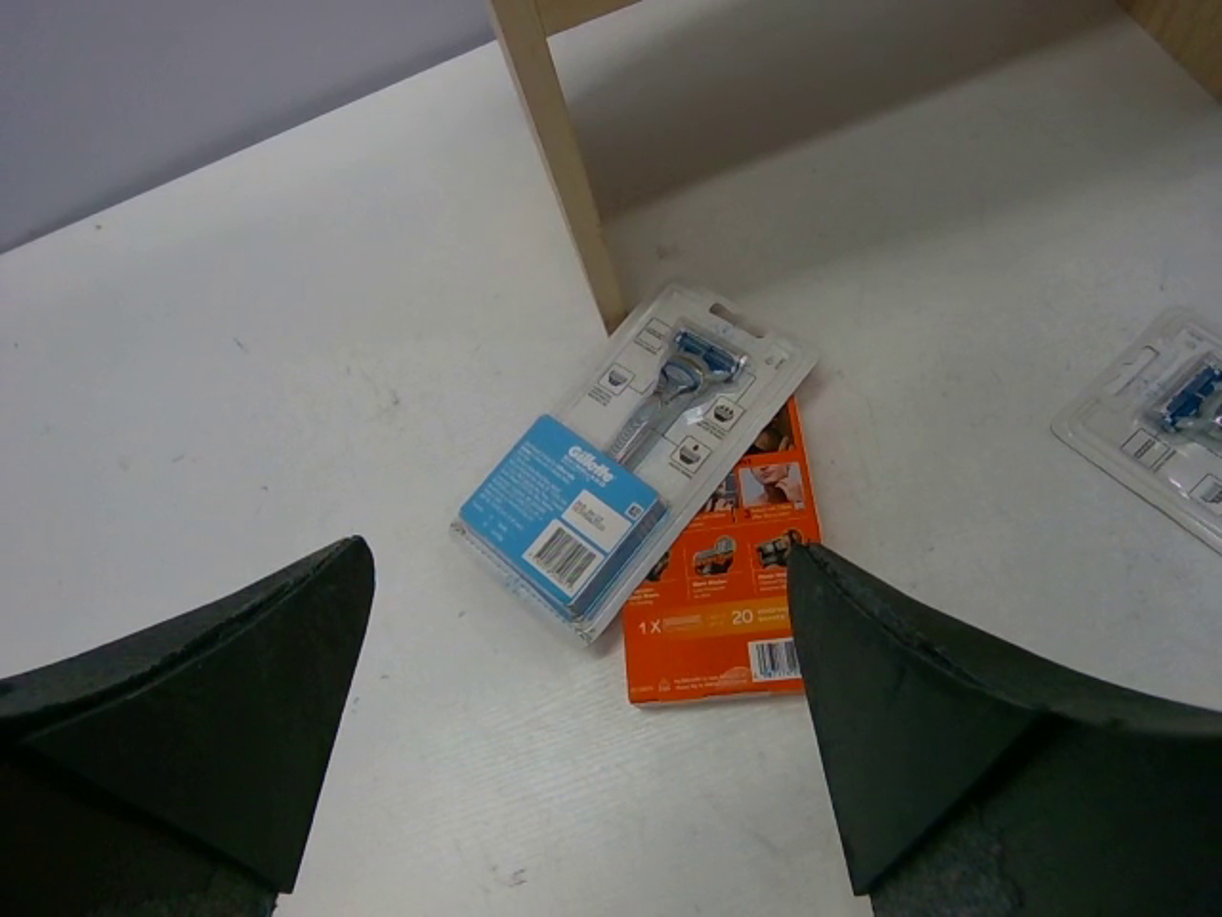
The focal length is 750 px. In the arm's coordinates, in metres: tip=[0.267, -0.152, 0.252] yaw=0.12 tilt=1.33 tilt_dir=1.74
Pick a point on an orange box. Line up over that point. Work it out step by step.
Orange box: at (707, 619)
Going straight down, the gripper lands at: (685, 703)
Gap right in the image ≈ 0.011 m
Gap up in the image ≈ 0.037 m
Image right, in the arm's axes = (cos(yaw), sin(yaw)) = (cos(0.12), sin(0.12)) = (0.993, 0.120)
Image up, in the arm's axes = (-sin(yaw), cos(yaw)) = (-0.120, 0.993)
Move = gap right * image right + gap up * image up = 0.011 * (0.993, 0.120) + 0.037 * (-0.120, 0.993) = (0.006, 0.038) m
Target = tip + move = (0.267, -0.152) + (0.006, 0.038) = (0.273, -0.114) m
Distance to move = sqrt(0.006^2 + 0.038^2) = 0.038 m
Lined up before moving (within 0.02 m)? 0.038 >= 0.02, so no
